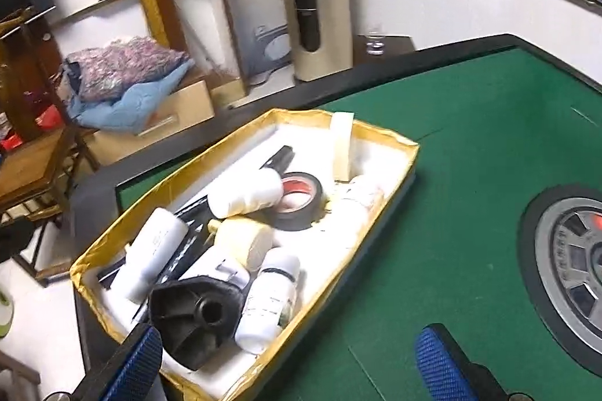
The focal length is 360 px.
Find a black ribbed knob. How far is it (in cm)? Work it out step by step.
Location: (197, 316)
Opposite edges: (149, 306), (233, 334)
Size in pixels = √((233 − 149)² + (334 − 306)²) = 89 px
Actual size ≈ 5.1 cm
Depth = focal length × actual size / size in pixels = 360 × 5.1 / 89 = 20.6 cm
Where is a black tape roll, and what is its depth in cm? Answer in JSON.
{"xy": [301, 198], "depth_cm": 26.8}
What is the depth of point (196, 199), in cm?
29.8
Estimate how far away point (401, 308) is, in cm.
23.9
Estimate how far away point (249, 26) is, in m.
1.817
